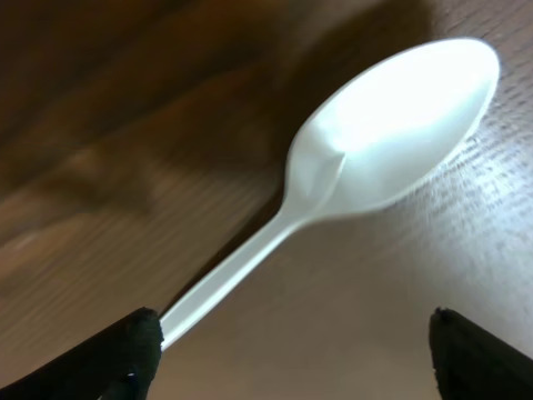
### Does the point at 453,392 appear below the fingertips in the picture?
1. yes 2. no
1. yes

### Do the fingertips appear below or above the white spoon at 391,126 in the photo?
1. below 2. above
1. below

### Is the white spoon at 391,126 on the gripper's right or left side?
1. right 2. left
1. right

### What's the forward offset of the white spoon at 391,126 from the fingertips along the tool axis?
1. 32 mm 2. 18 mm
1. 32 mm

